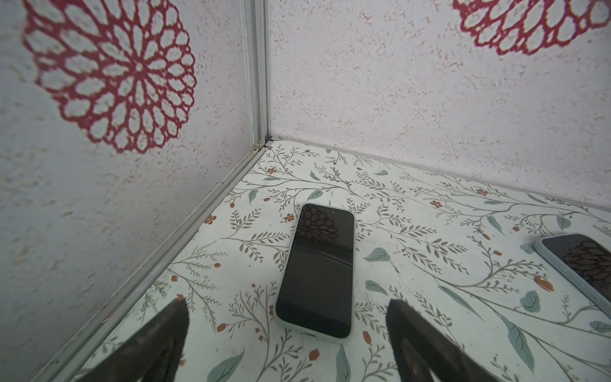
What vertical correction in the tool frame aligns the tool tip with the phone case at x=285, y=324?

103 mm down

